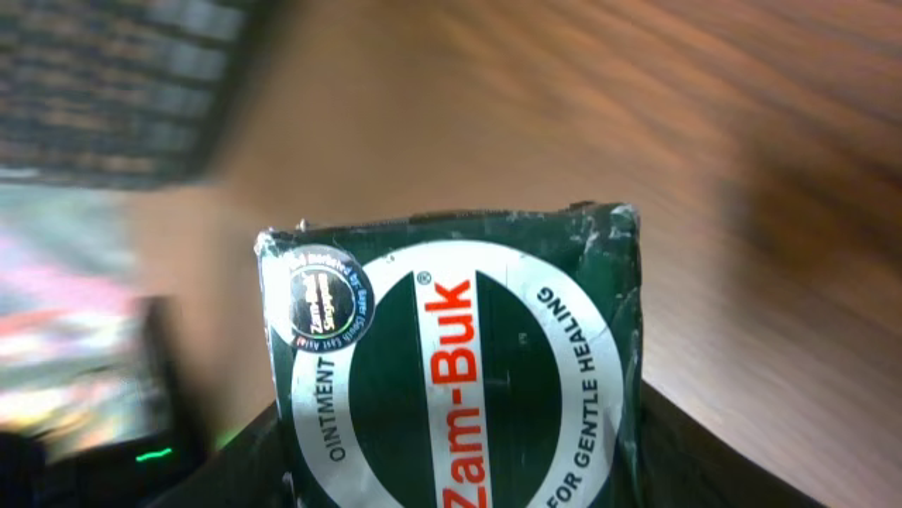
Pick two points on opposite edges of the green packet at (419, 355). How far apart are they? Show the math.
Physical size ~ 5.8 cm
Endpoints: (271, 355), (640, 355)
Size in pixels = 640 - 271 = 369 px
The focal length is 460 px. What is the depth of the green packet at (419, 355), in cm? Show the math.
Depth = focal length * physical size / size in pixels = 460 * 5.8 / 369 = 7.2 cm
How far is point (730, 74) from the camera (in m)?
0.156
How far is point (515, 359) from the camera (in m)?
0.071
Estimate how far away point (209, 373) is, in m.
0.416
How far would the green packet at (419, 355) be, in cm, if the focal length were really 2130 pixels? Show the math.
Depth = focal length * physical size / size in pixels = 2130 * 5.8 / 369 = 33.5 cm
